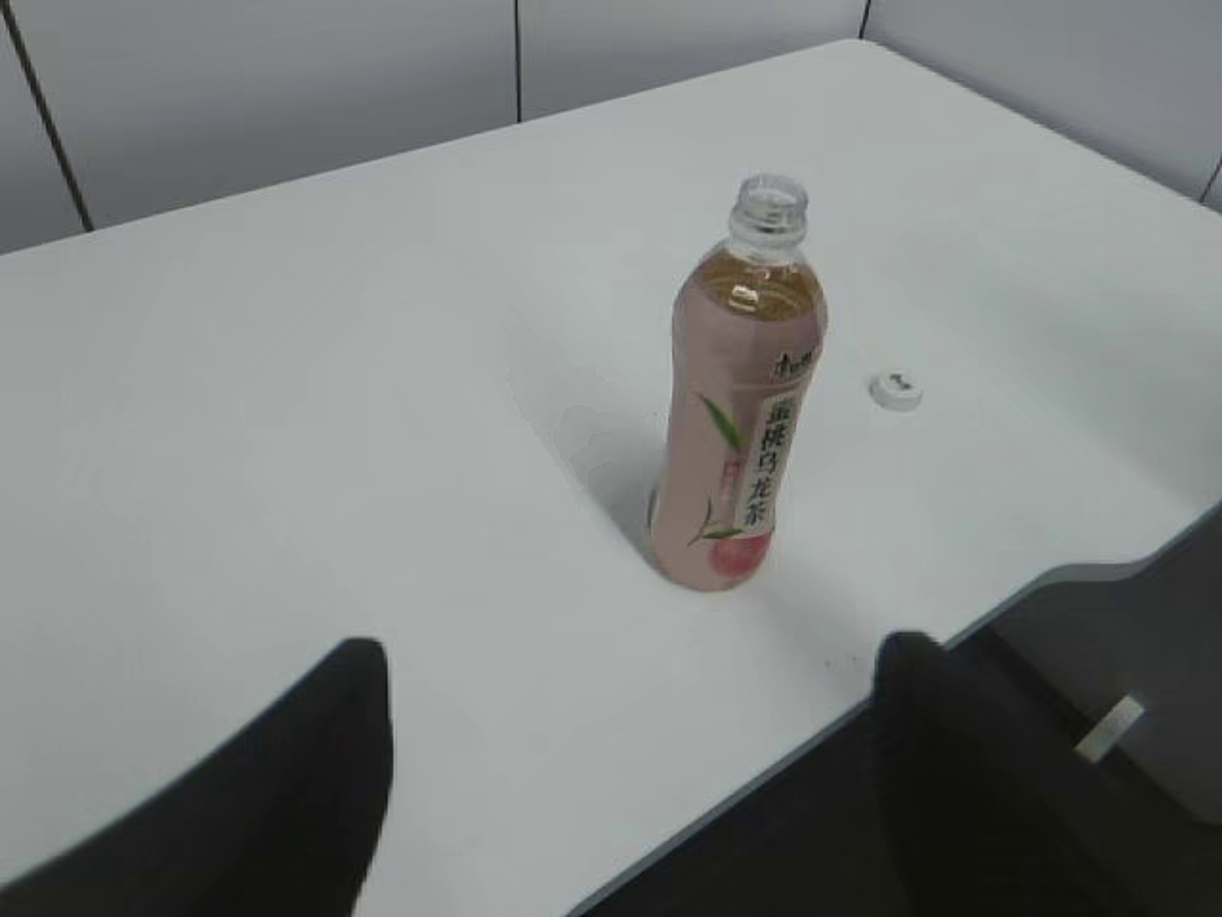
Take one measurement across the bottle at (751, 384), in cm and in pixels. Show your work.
Actual size ≈ 5.2 cm
Endpoints: (675, 375), (804, 391)
Apparent size = √((804 − 675)² + (391 − 375)²) = 130 px
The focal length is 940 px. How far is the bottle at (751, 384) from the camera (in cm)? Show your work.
Distance from the camera = focal length × actual size / apparent size = 940 × 5.2 / 130 = 37.6 cm
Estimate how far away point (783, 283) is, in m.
0.353
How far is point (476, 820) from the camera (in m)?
0.374
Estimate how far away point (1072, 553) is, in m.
0.490
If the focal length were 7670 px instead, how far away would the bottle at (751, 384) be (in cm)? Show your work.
Distance from the camera = focal length × actual size / apparent size = 7670 × 5.2 / 130 = 306.8 cm
